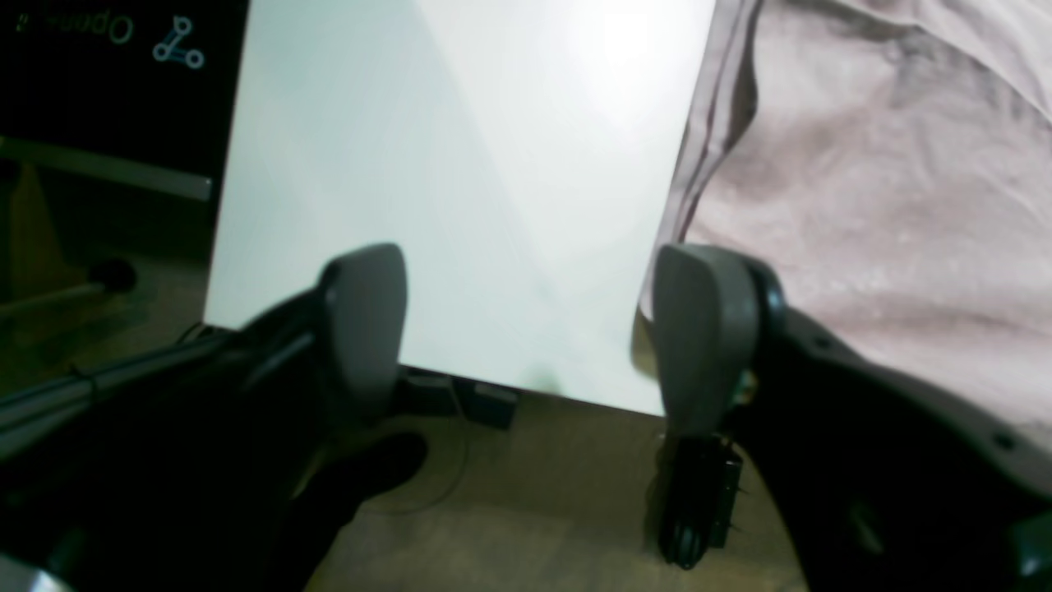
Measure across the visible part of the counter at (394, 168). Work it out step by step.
Actual size ~ 18.3 cm
Edge pixels: (228, 146), (664, 204)
Size in the image = sqrt((664 - 228)**2 + (204 - 146)**2) = 440 px
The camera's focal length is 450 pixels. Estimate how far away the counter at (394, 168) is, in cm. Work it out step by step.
Distance from the camera = focal length * actual size / size in the image = 450 * 18.3 / 440 = 18.7 cm
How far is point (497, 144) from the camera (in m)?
0.18
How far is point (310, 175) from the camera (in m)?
0.19
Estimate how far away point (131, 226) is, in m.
0.94
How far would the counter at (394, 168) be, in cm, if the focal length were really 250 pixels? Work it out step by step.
Distance from the camera = focal length * actual size / size in the image = 250 * 18.3 / 440 = 10.4 cm
